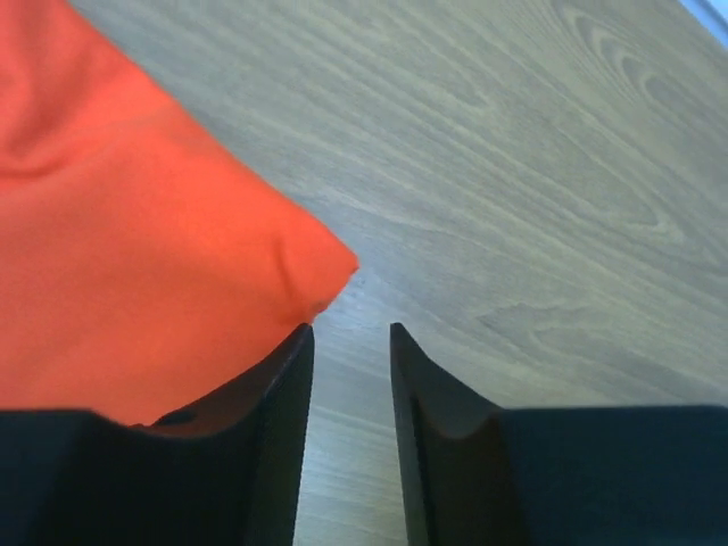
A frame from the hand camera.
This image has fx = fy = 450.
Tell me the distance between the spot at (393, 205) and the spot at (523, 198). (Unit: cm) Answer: 8.2 cm
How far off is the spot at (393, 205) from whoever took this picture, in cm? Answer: 22.6 cm
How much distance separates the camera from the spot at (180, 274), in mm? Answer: 173 mm
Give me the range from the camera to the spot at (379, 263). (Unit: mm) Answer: 225 mm
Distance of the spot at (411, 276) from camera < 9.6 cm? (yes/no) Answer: no
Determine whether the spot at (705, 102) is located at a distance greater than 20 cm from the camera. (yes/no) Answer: yes
